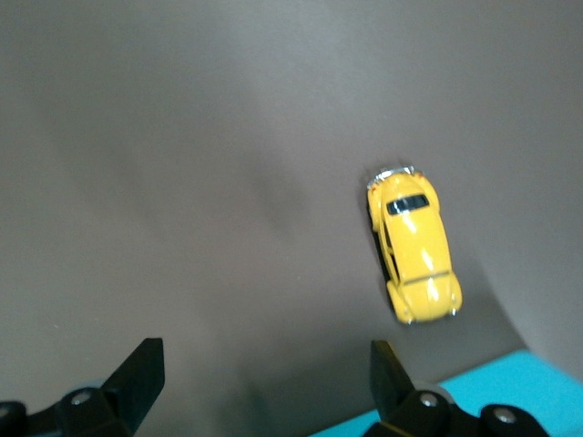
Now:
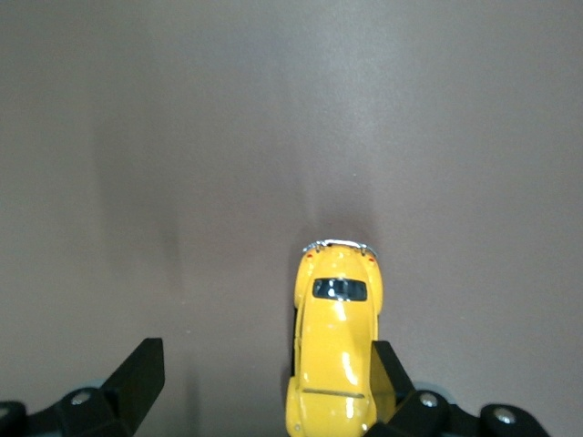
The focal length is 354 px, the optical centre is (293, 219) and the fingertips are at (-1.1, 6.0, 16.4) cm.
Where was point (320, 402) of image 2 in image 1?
[418, 288]
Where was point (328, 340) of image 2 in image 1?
[412, 241]
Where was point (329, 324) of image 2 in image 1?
[408, 231]
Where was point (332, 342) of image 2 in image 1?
[415, 242]
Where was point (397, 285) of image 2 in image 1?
[445, 189]
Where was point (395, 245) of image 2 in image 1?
[434, 160]
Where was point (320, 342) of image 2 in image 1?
[406, 245]
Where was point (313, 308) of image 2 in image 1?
[393, 223]
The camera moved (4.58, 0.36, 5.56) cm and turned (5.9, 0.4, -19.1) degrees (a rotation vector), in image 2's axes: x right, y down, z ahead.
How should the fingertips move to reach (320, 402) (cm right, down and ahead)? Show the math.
Same point in image 1: (418, 288)
Lens distortion: small
Without the rotation = (418, 288) rotated by (-5.9, -0.4, 19.1) degrees = (383, 364)
Disparity in x = 383 - 320 = 63 px
Pixels from centre = 383 - 293 = 90 px
Depth = (focal length * move right - pixels from centre * move ahead) / disparity = (354 * 4.58 - 90 * 5.56) / 63 = (1621.32 - 500.4) / 63 = 1120.92 / 63 = 17.8 cm
Right of the camera = (x - centre x) * depth / focal length = (320 - 293) * 17.8 / 354 = 1.4 cm
Down from the camera = (y - centre y) * depth / focal length = (402 - 219) * 17.8 / 354 = 9.2 cm
Offset = (right, down, depth) - fingertips = (1.4, 9.2, 17.8) - (-1.1, 6.0, 16.4) = (2.5, 3.2, 1.4) cm
Between the fingers? no
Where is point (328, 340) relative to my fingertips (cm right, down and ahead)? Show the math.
Same point in image 1: (412, 241)
Lens distortion: small
Without the rotation = (412, 241) rotated by (-5.9, -0.4, 19.1) degrees = (391, 315)
Disparity in x = 391 - 328 = 63 px
Pixels from centre = 391 - 293 = 98 px
Depth = (focal length * move right - pixels from centre * move ahead) / disparity = (354 * 4.58 - 98 * 5.56) / 63 = (1621.32 - 544.88) / 63 = 1076.44 / 63 = 17.1 cm
Right of the camera = (x - centre x) * depth / focal length = (328 - 293) * 17.1 / 354 = 1.7 cm
Down from the camera = (y - centre y) * depth / focal length = (340 - 219) * 17.1 / 354 = 5.8 cm
Offset = (right, down, depth) - fingertips = (1.7, 5.8, 17.1) - (-1.1, 6.0, 16.4) = (2.8, -0.2, 0.7) cm
Between the fingers? maybe
